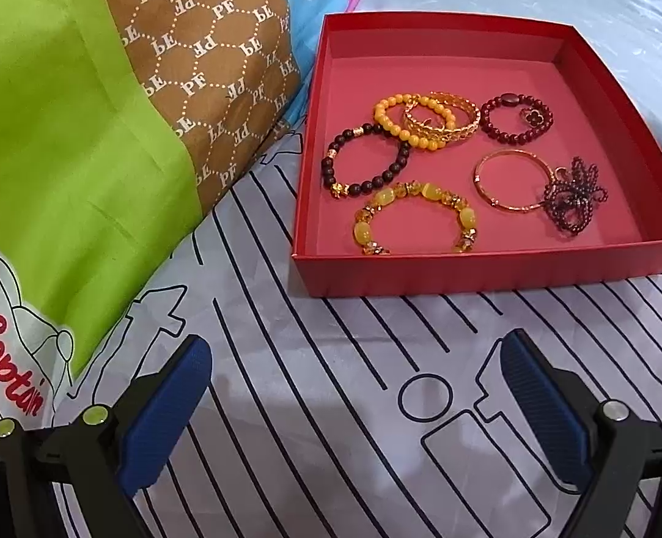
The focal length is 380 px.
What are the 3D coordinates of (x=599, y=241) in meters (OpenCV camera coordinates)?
(0.176, -0.013, 0.202)

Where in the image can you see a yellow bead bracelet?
(402, 123)

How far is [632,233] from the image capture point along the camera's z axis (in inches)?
7.87

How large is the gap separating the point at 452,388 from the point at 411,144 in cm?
16.2

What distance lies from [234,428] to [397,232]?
14.2 cm

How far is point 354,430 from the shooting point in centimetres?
16.4

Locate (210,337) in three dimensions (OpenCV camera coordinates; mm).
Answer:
(-65, 37, 194)

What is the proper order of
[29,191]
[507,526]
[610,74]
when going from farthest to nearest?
[610,74]
[29,191]
[507,526]

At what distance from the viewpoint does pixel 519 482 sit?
139mm

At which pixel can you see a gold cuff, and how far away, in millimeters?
(450, 116), 257 millimeters

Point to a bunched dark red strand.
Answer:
[573,195]

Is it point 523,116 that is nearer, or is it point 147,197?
point 147,197

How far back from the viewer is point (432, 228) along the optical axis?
22.0 centimetres

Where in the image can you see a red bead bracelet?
(514, 116)

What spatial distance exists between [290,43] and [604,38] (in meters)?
0.445

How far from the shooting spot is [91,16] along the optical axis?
0.478 feet

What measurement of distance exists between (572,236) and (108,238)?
0.939 ft

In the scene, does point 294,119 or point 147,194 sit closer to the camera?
point 147,194

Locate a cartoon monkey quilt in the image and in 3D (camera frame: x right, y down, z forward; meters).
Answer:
(46, 73), at (-0.159, -0.099, 0.141)

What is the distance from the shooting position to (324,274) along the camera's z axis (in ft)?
0.591

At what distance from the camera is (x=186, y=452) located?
0.520ft

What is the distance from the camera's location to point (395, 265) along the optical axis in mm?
169

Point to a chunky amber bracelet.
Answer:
(414,214)
